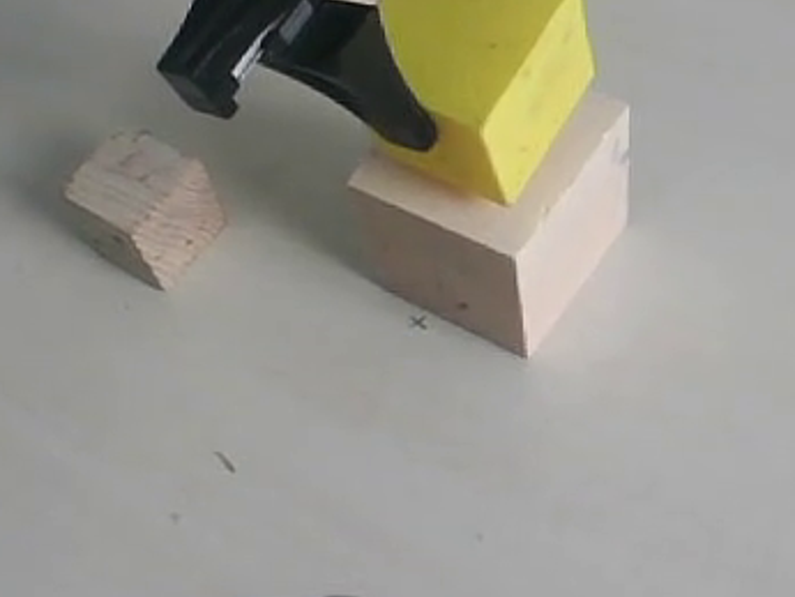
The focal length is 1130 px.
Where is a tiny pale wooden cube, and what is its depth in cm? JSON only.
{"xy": [489, 266], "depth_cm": 43.6}
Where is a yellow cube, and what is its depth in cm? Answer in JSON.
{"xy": [485, 24], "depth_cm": 38.4}
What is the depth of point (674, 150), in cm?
52.0
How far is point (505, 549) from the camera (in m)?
0.45
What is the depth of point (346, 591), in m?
0.46
